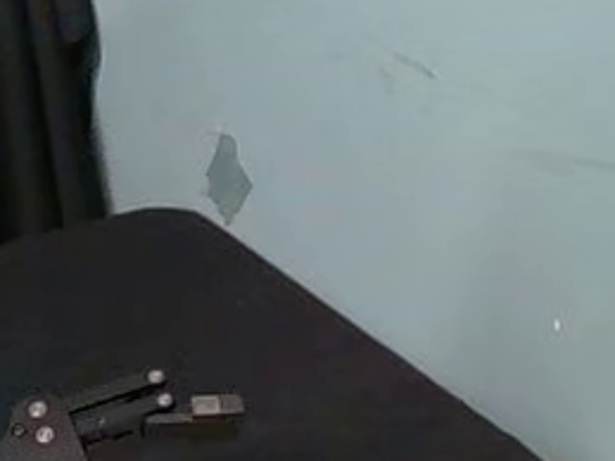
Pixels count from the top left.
[request] Camera distance of pixel (32,340)?
[reply] 24.3 inches
[request] From the camera, how far is pixel (124,398)?
[reply] 12.4 inches
[request] Could you figure out which of pixel (281,67) and pixel (174,98) is farther away?
[reply] pixel (174,98)
